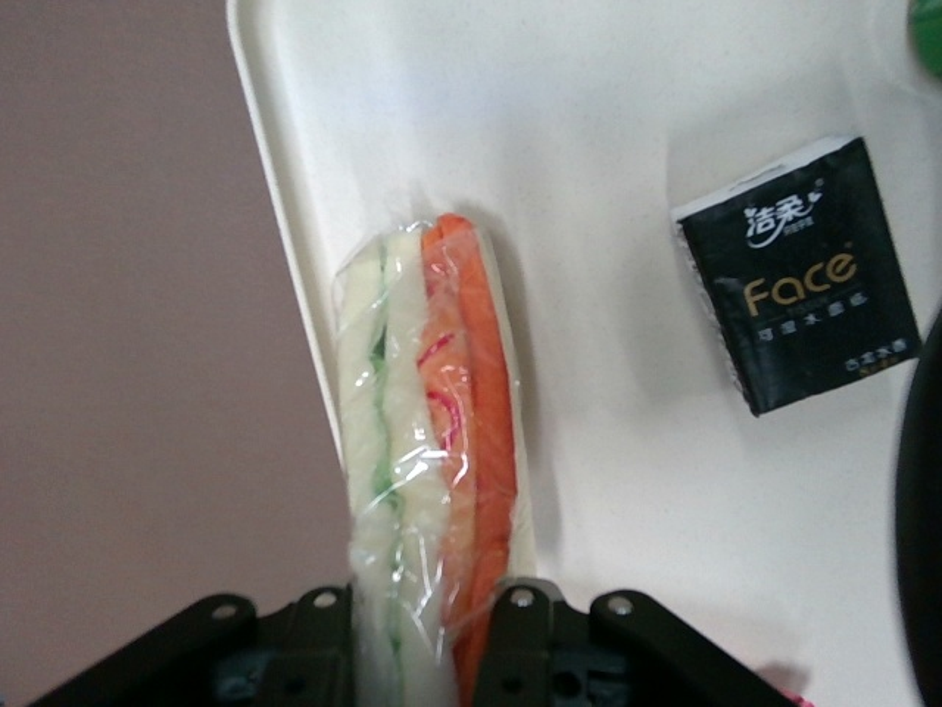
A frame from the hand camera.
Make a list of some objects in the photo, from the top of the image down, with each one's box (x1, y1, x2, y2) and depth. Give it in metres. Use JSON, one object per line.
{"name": "white plastic tray", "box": [230, 0, 942, 707], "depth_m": 0.189}
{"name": "black tissue packet", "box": [673, 138, 921, 415], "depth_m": 0.167}

